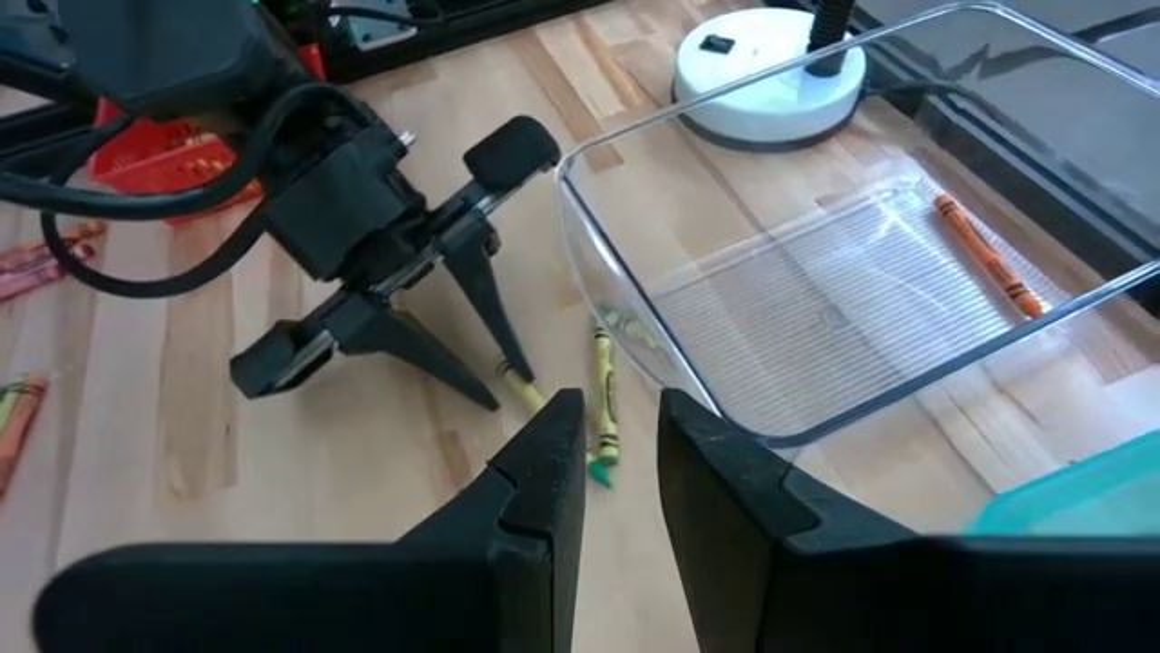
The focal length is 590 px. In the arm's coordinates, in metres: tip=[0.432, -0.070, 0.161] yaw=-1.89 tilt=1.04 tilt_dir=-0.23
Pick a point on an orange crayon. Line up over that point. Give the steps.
Orange crayon: at (985, 254)
Going straight down, the gripper lands at: (660, 620)
Offset right in the image ≈ 0.187 m
Offset up in the image ≈ 0.170 m
Image right, in the arm's axes = (cos(yaw), sin(yaw)) = (cos(-1.89), sin(-1.89)) = (-0.314, -0.949)
Image up, in the arm's axes = (-sin(yaw), cos(yaw)) = (0.949, -0.314)
Move = offset right * image right + offset up * image up = 0.187 * (-0.314, -0.949) + 0.170 * (0.949, -0.314) = (0.103, -0.231) m
Goal = tip + move = (0.432, -0.070) + (0.103, -0.231) = (0.535, -0.301) m
Length of the move = sqrt(0.103^2 + (-0.231)^2) = 0.253 m
Lined up before the move (within 0.02 m)? 0.253 >= 0.02, so no
